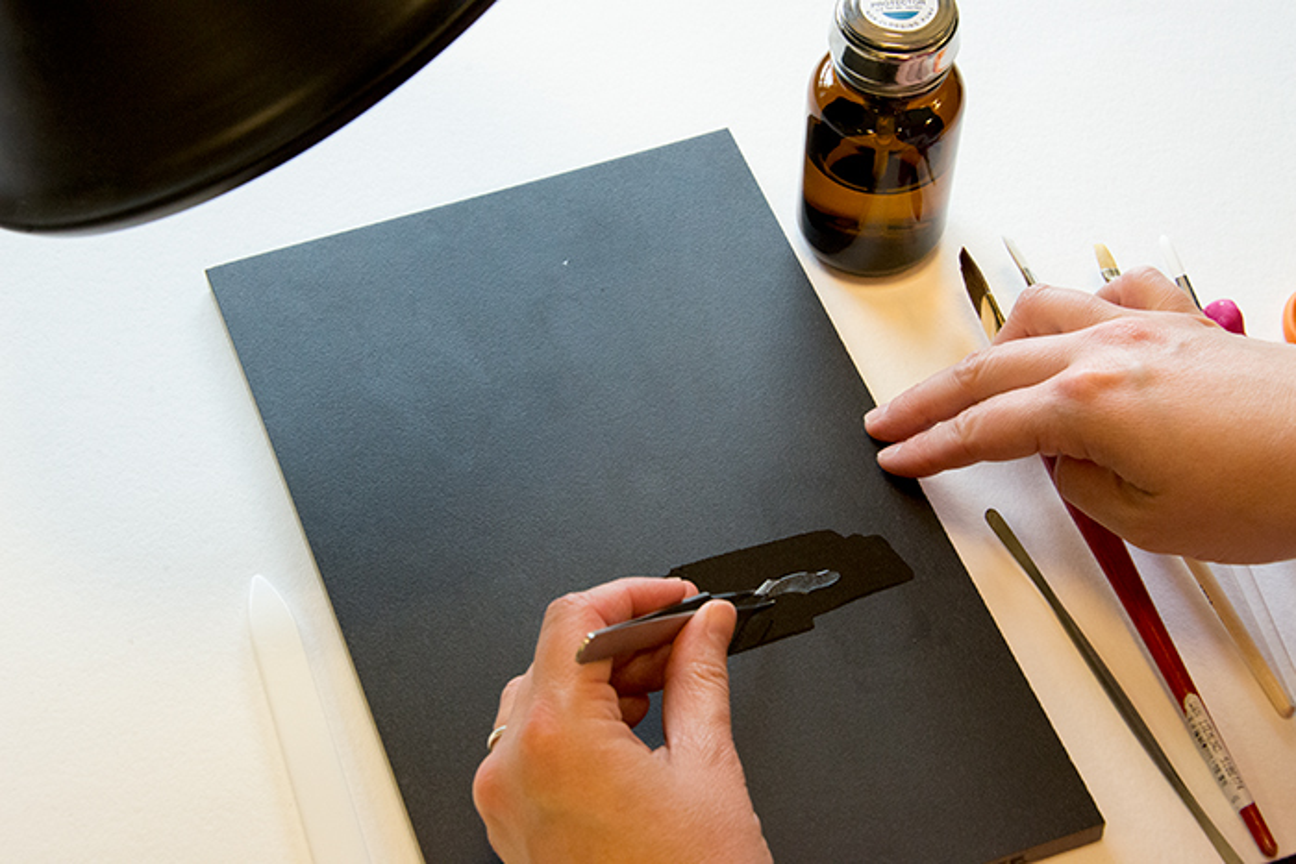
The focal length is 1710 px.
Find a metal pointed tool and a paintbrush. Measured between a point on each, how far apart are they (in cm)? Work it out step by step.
Metal pointed tool: at (689, 607), depth ≈ 61.4 cm
Paintbrush: at (1202, 567), depth ≈ 66.9 cm
Difference in the image plane ≈ 20.3 cm
Depth difference = 66.9 - 61.4 = 5.5 cm
Total distance = sqrt(difference in the image plane^2 + depth difference^2) = sqrt(20.3^2 + 5.5^2) = 21.0 cm
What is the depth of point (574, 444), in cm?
71.0
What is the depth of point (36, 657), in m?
0.69
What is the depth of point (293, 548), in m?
0.71
